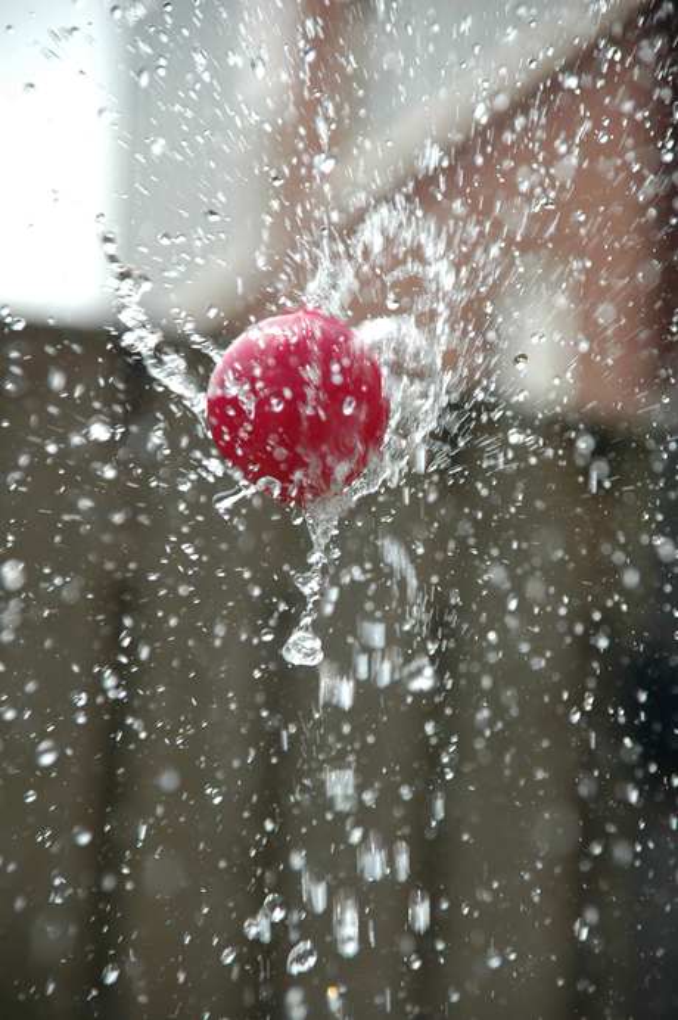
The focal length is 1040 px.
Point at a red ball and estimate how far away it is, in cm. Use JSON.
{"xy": [298, 406], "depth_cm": 26.6}
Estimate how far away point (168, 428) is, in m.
0.35
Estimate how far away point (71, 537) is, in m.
0.34
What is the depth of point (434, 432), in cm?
39.6
